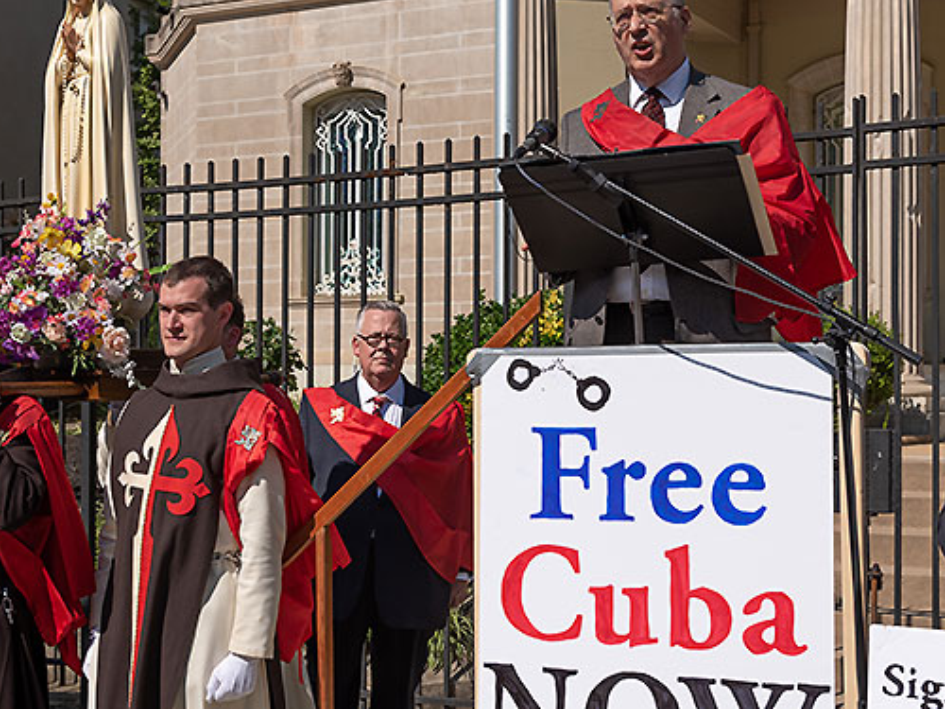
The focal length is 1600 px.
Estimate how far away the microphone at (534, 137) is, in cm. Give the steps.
Edge pixels: (547, 119), (516, 159)
Actual span across the view ≈ 10.5 cm
Apparent span = √((547 − 516)² + (159 − 119)²) = 51 px
Distance = focal length × actual span ÷ apparent span = 1600 × 10.5 ÷ 51 = 329.4 cm
